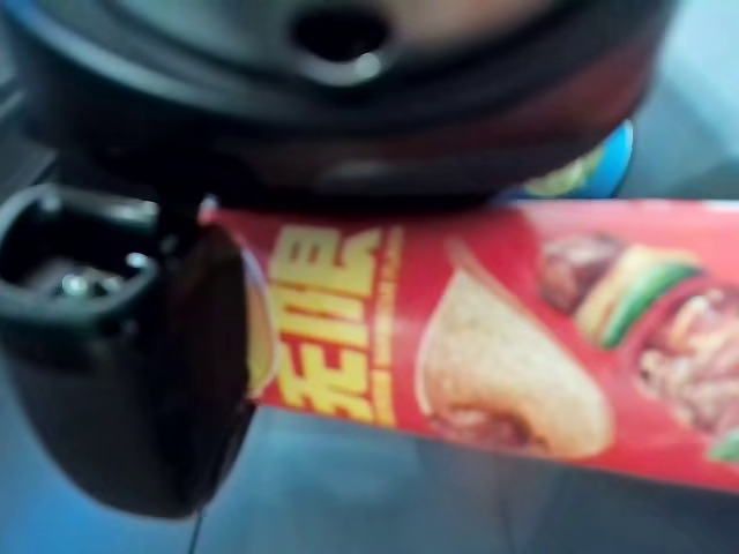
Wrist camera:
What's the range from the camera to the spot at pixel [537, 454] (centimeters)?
7.6 centimeters.

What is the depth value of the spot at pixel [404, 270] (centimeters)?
7.2 centimeters.

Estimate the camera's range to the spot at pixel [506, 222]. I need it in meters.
0.073 meters.

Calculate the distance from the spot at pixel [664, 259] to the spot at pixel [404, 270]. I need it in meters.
0.047 meters.

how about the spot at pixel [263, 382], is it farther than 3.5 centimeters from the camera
Yes.

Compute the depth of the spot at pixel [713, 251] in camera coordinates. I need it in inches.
2.5 inches.

